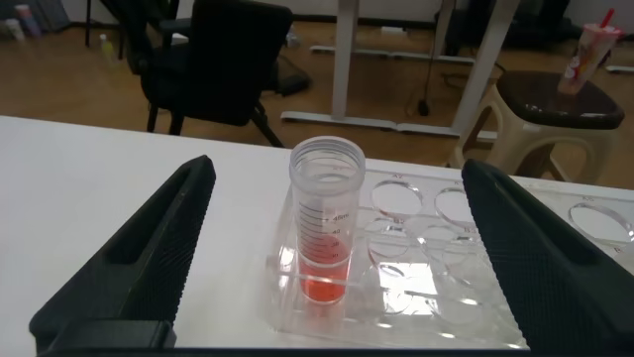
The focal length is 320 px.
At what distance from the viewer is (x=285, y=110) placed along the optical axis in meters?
1.751

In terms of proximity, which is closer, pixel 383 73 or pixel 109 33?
pixel 383 73

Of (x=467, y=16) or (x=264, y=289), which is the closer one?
(x=264, y=289)

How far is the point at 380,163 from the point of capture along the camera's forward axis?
1.032 feet

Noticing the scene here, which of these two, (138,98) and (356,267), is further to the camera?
(138,98)

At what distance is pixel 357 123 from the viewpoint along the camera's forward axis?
1.611 m

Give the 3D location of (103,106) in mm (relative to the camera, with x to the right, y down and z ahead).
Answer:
(-1161, -414, 1752)

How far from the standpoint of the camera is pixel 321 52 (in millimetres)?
2356

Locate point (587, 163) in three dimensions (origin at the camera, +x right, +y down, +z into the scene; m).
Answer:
(0.817, -0.056, 0.950)

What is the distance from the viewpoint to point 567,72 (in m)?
0.917

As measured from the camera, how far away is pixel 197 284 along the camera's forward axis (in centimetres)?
21.9

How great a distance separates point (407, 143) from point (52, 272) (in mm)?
1478

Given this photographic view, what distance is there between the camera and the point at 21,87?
1.887 m

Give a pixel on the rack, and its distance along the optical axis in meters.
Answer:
[466,288], 0.209 meters

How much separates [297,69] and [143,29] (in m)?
1.383

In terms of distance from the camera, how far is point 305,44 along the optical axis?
2479mm

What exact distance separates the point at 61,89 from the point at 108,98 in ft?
1.103

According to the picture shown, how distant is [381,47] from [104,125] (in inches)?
76.15
